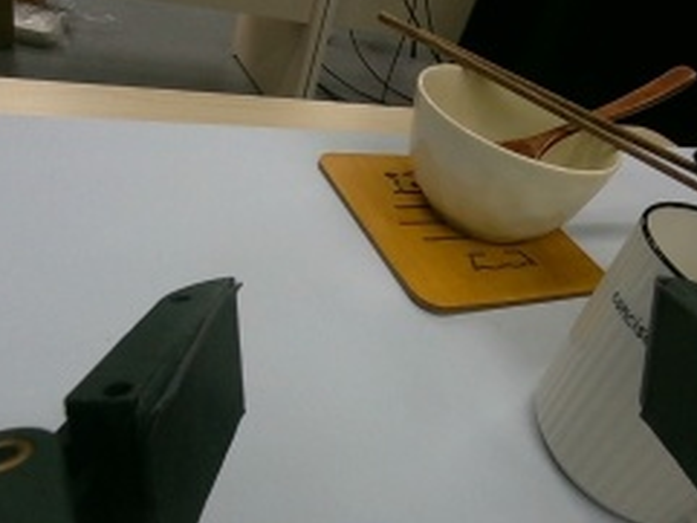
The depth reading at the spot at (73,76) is 1.79 metres.
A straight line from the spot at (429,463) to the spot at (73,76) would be 1.84 metres long.
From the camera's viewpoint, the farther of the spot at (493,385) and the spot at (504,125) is the spot at (504,125).
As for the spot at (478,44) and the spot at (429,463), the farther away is the spot at (478,44).
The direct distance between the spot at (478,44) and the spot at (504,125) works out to 1.33 metres.
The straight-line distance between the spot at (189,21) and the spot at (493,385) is 2.39 metres.
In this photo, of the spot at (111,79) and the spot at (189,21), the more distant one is the spot at (189,21).
